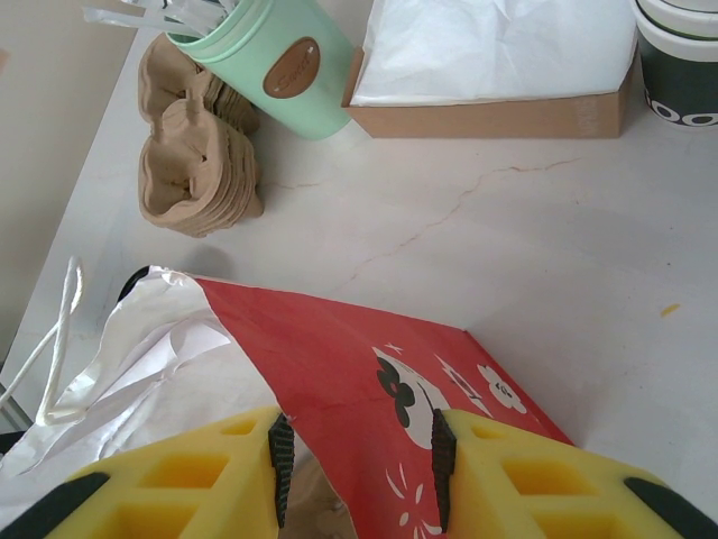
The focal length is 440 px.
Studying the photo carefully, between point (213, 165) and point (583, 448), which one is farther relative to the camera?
point (213, 165)

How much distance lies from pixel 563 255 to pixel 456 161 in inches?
4.62

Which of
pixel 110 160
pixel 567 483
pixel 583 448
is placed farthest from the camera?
pixel 110 160

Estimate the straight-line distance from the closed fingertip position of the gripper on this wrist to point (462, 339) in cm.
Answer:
21.1

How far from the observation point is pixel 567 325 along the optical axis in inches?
11.79

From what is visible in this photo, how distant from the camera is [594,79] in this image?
276mm

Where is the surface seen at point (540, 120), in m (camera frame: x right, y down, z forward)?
(0.130, -0.105, 0.311)

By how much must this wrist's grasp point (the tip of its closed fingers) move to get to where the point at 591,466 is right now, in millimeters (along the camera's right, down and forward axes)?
(34, -4, -28)

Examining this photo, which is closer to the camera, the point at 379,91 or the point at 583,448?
the point at 583,448

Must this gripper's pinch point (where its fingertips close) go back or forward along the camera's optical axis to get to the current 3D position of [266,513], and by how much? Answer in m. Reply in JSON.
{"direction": "back", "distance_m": 0.021}

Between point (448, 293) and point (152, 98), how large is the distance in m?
0.361

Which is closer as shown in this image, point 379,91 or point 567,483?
point 567,483

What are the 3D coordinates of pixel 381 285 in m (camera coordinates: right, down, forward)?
(0.022, 0.014, 0.378)

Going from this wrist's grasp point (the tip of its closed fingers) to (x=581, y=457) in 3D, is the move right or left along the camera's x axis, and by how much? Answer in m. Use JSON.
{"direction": "right", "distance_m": 0.034}

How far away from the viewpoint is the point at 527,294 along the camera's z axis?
0.317 meters

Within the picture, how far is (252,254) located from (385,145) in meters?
0.176

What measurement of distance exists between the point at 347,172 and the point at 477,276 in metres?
0.165

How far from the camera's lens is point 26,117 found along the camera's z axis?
0.685 metres

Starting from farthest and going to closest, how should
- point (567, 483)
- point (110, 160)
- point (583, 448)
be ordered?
point (110, 160) → point (583, 448) → point (567, 483)

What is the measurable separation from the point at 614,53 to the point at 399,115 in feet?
0.500

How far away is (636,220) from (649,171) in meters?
0.035

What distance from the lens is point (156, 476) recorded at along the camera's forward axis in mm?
65

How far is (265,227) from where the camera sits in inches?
18.20

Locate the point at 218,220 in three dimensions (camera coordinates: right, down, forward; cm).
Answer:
(-13.1, -4.6, 41.5)

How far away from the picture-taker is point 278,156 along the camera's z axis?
474mm

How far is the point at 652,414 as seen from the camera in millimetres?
266

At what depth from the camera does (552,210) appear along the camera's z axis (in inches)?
12.59
